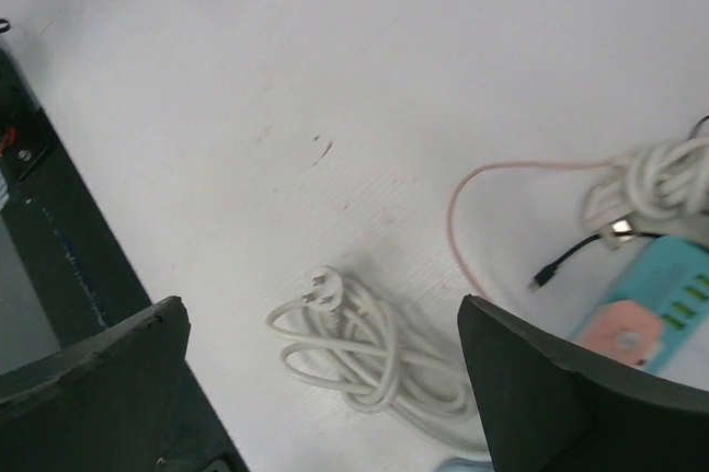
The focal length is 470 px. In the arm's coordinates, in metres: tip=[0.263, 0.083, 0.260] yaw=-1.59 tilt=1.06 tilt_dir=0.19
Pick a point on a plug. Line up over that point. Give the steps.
Plug: at (326, 297)
Where the gripper would land: (434, 312)
Gap right in the picture: about -0.072 m
Gap up in the picture: about 0.011 m
Picture right, in the arm's axes = (cos(yaw), sin(yaw)) = (cos(-1.59), sin(-1.59)) = (-0.019, -1.000)
Picture up, in the arm's axes = (-sin(yaw), cos(yaw)) = (1.000, -0.019)
Move = gap right * picture right + gap up * picture up = -0.072 * (-0.019, -1.000) + 0.011 * (1.000, -0.019) = (0.012, 0.072) m
New position = tip + move = (0.263, 0.083) + (0.012, 0.072) = (0.275, 0.155) m
Length of the move = sqrt(0.012^2 + 0.072^2) = 0.073 m
Lined up to begin with (within 0.02 m)? 0.073 >= 0.02, so no
